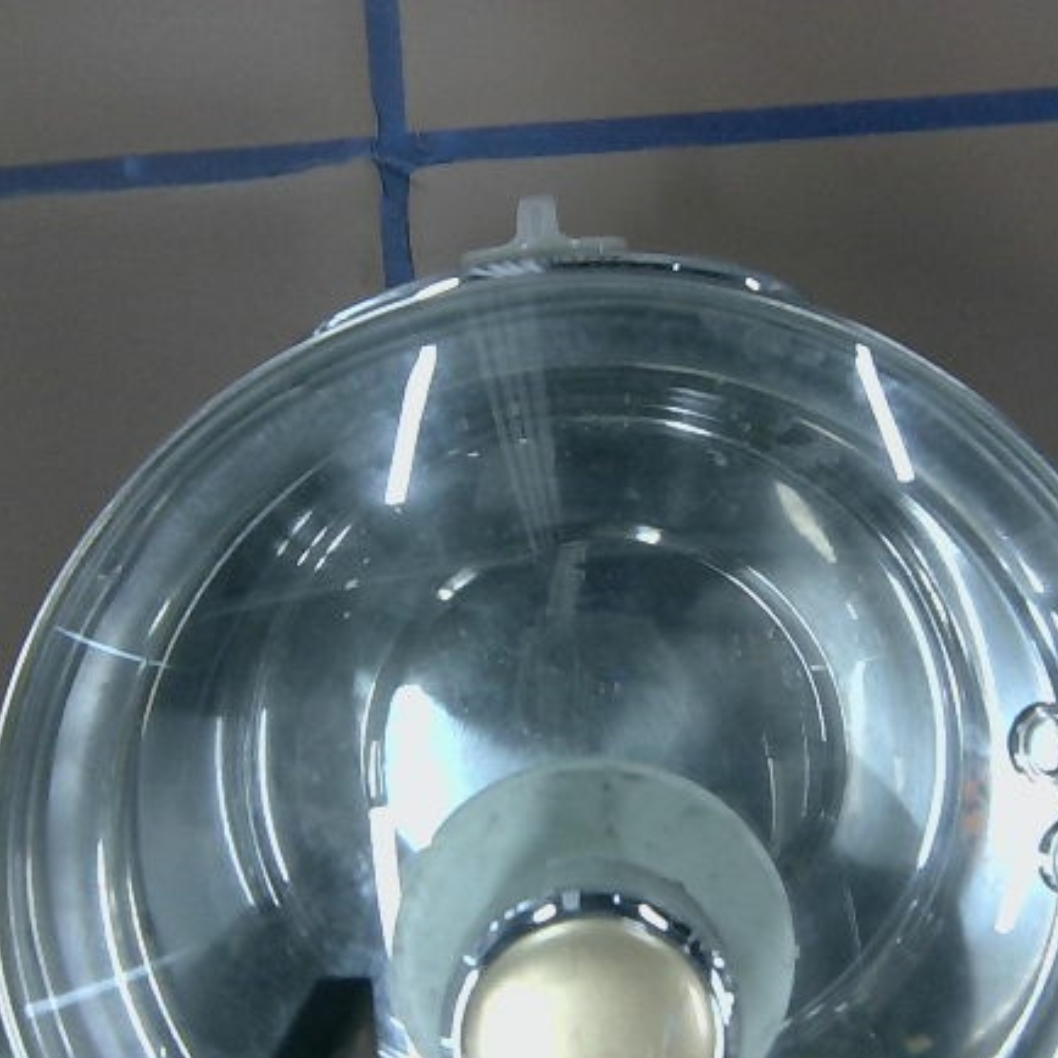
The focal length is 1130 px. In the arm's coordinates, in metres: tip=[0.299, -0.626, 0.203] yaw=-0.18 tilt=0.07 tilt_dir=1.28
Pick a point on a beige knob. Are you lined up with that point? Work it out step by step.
Beige knob: pixel (588, 1039)
Spot straight below the gripper: (709, 976)
Error right in the picture ≈ -0.018 m
Error up in the picture ≈ -0.008 m
Picture right, in the arm's axes = (cos(yaw), sin(yaw)) = (cos(-0.18), sin(-0.18)) = (0.984, -0.179)
Picture up, in the arm's axes = (-sin(yaw), cos(yaw)) = (0.179, 0.984)
Move = error right × picture right + error up × picture up = -0.018 × (0.984, -0.179) + (-0.008) × (0.179, 0.984) = (-0.019, -0.005) m
Target = tip + move = (0.299, -0.626) + (-0.019, -0.005) = (0.280, -0.631) m
Distance to move = √((-0.019)² + (-0.005)²) = 0.01965 m
Lined up (within 0.02 m)? 0.01965 < 0.02, so yes
